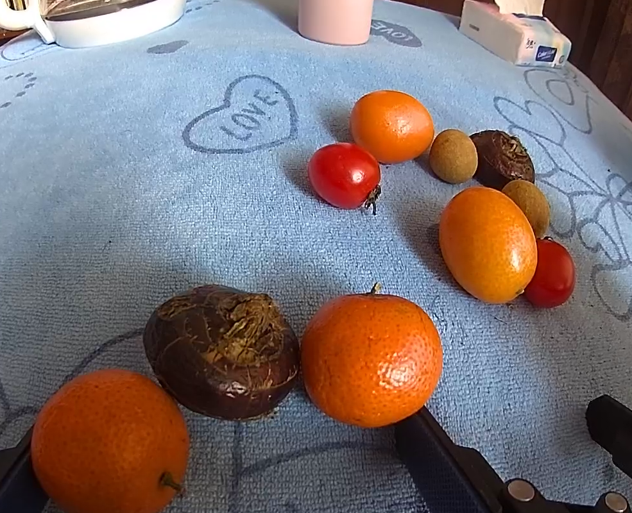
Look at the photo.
Prompt: Work out how far pixel (x=209, y=438) is from the camera's viewpoint. [m] Return JSON.
Response: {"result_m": 0.099}

Prompt: Work out how far pixel (x=357, y=125) is from the camera's viewpoint. [m] Return JSON.
Response: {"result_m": 0.182}

Prompt: Work out how far pixel (x=219, y=222) is from the camera's viewpoint. [m] Return JSON.
Response: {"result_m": 0.151}

Prompt: Work out how far pixel (x=535, y=149) is from the camera's viewpoint. [m] Return JSON.
Response: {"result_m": 0.236}

Prompt: Work out how far pixel (x=493, y=37) is from the camera's viewpoint. [m] Return JSON.
Response: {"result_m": 0.370}

Prompt: Work out how far pixel (x=128, y=86) is from the camera's viewpoint. [m] Return JSON.
Response: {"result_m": 0.217}

Prompt: Length of the straight line joining pixel (x=535, y=149) and pixel (x=128, y=86)? [m] Return JSON.
Response: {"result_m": 0.272}

Prompt: Compute the norm of the vector from pixel (x=233, y=211) to pixel (x=357, y=125). [m] Return JSON.
Response: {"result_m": 0.074}

